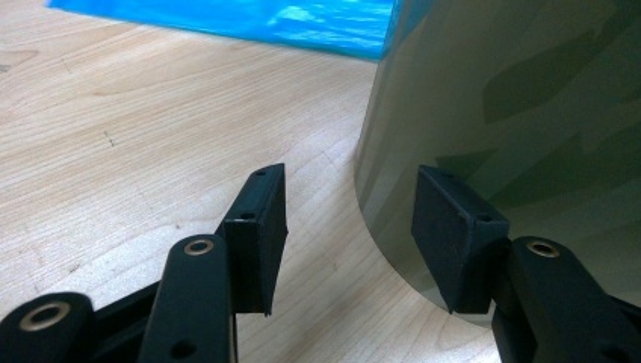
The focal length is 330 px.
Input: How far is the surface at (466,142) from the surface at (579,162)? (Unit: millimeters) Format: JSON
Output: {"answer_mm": 25}
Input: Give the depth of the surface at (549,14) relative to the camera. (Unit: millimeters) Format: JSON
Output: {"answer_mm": 61}
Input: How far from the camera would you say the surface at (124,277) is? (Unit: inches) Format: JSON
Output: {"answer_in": 6.0}
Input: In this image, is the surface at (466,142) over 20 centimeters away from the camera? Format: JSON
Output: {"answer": false}
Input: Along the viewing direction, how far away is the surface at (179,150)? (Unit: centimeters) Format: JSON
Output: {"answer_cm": 18.9}
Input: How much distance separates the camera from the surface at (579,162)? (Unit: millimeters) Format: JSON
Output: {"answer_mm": 73}
